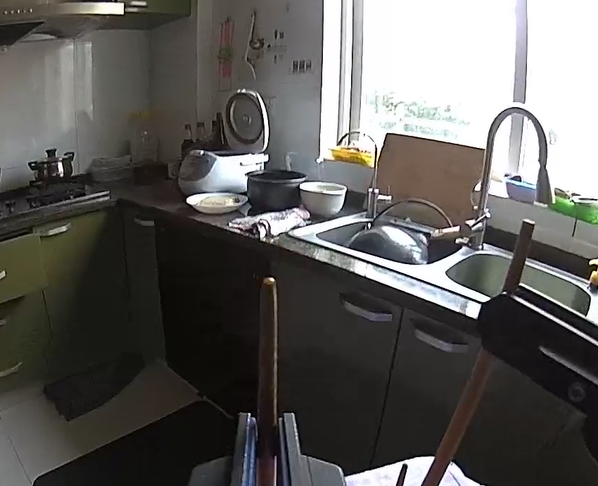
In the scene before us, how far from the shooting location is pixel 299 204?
142.9cm

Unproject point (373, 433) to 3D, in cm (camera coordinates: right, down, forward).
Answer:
(20.0, 47.9, 102.0)

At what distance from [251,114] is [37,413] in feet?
5.059

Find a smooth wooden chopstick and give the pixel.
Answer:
[265, 425]

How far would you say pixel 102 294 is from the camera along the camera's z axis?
5.715 feet

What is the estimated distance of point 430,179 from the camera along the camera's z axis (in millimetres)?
1364

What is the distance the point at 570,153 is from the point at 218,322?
4.278 ft

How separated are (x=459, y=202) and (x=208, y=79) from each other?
4.438 feet

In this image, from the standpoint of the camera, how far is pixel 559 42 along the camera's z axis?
110.9 centimetres

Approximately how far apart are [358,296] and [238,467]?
2.955 feet

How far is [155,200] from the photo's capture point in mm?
1629

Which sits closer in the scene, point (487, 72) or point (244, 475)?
point (244, 475)

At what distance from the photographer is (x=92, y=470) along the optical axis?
125.7 cm

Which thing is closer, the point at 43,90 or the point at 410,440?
the point at 410,440

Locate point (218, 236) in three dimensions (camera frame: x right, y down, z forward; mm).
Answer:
(-237, -22, 1269)

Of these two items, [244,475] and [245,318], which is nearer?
[244,475]

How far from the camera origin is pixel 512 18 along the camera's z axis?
1199 millimetres

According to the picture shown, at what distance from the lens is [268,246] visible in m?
1.146
